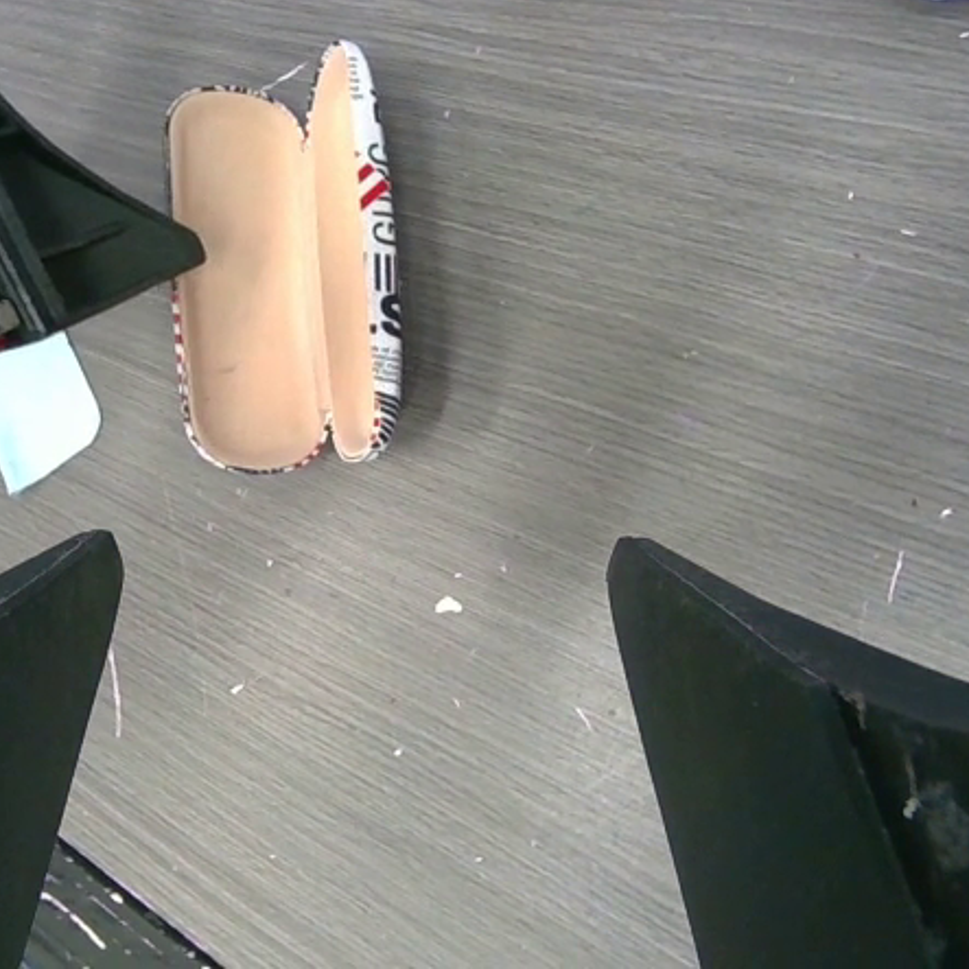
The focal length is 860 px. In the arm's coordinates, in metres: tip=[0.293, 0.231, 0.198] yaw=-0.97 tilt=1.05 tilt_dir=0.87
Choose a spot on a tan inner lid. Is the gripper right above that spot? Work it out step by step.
Tan inner lid: at (276, 329)
Spot straight below the gripper: (578, 553)
Error right in the image ≈ -0.115 m
Error up in the image ≈ 0.090 m
Image right, in the arm's axes = (cos(yaw), sin(yaw)) = (cos(-0.97), sin(-0.97)) = (0.565, -0.825)
Image up, in the arm's axes = (-sin(yaw), cos(yaw)) = (0.825, 0.565)
Move = error right × image right + error up × image up = -0.115 × (0.565, -0.825) + 0.090 × (0.825, 0.565) = (0.009, 0.146) m
Target = tip + move = (0.293, 0.231) + (0.009, 0.146) = (0.302, 0.377) m
Length of the move = √(0.009² + 0.146²) = 0.146 m
Lined up (within 0.02 m)? 0.146 ≥ 0.02, so no
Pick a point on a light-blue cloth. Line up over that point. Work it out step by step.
Light-blue cloth: at (31, 399)
Spot straight below the gripper: (578, 553)
Error right in the image ≈ -0.273 m
Error up in the image ≈ 0.076 m
Image right, in the arm's axes = (cos(yaw), sin(yaw)) = (cos(-0.97), sin(-0.97)) = (0.565, -0.825)
Image up, in the arm's axes = (-sin(yaw), cos(yaw)) = (0.825, 0.565)
Move = error right × image right + error up × image up = -0.273 × (0.565, -0.825) + 0.076 × (0.825, 0.565) = (-0.092, 0.268) m
Target = tip + move = (0.293, 0.231) + (-0.092, 0.268) = (0.201, 0.499) m
Length of the move = √((-0.092)² + 0.268²) = 0.283 m
Already lined up (within 0.02 m)? 0.283 ≥ 0.02, so no
